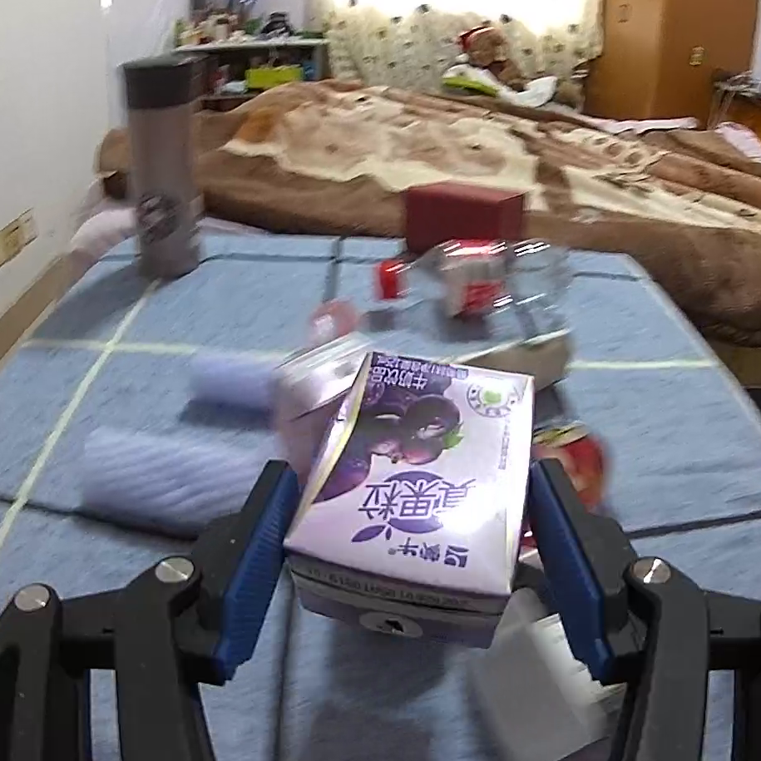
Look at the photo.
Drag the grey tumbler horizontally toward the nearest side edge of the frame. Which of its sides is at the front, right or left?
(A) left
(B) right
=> (A) left
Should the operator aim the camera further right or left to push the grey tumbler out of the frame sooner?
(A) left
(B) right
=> (B) right
